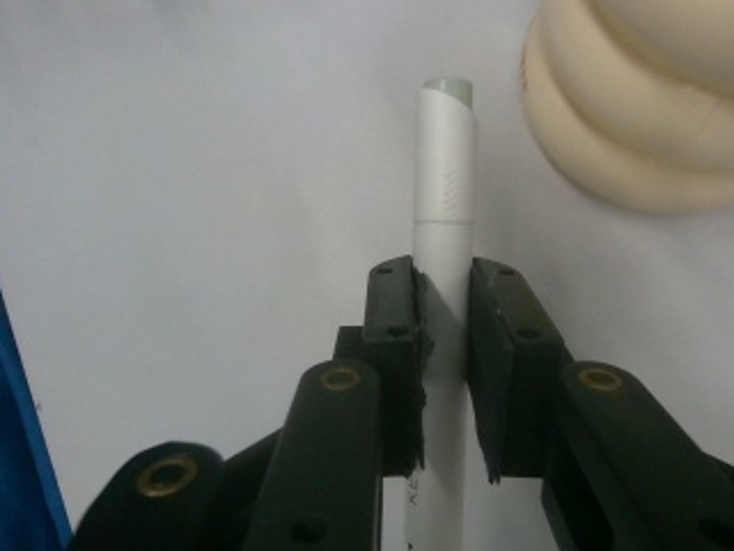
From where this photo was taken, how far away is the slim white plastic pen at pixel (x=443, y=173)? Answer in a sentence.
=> From the viewpoint of this photo, the slim white plastic pen at pixel (x=443, y=173) is 8.5 cm away.
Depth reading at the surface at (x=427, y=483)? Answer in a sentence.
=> Seen from the camera, the surface at (x=427, y=483) lies at a depth of 9.3 cm.
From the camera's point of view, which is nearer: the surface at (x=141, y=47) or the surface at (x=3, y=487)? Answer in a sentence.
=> Looking at the surface at (x=141, y=47) and the surface at (x=3, y=487), what sits nearer the lens is the surface at (x=3, y=487).
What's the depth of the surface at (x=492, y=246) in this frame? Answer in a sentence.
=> Seen from the camera, the surface at (x=492, y=246) lies at a depth of 18.1 cm.
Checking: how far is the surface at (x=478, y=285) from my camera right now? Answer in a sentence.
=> The distance from the camera to the surface at (x=478, y=285) is 9.0 cm.
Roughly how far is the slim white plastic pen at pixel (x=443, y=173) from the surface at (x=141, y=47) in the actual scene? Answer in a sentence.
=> A string stretched from the slim white plastic pen at pixel (x=443, y=173) to the surface at (x=141, y=47) would measure 19.0 cm.
